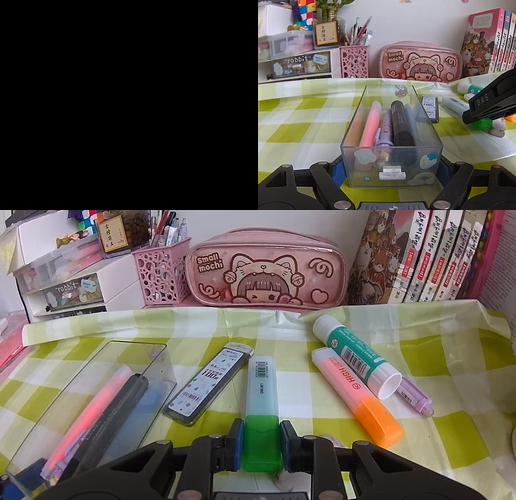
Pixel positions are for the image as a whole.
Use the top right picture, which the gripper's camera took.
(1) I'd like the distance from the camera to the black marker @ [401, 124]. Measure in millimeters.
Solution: roughly 175 millimeters
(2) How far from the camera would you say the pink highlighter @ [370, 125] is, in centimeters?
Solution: roughly 19.4 centimeters
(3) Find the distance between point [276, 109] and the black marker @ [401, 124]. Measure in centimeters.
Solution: roughly 26.1 centimeters
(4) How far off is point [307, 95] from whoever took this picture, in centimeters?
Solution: roughly 31.8 centimeters
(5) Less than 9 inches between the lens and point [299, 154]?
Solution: yep
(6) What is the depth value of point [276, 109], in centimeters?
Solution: roughly 28.4 centimeters
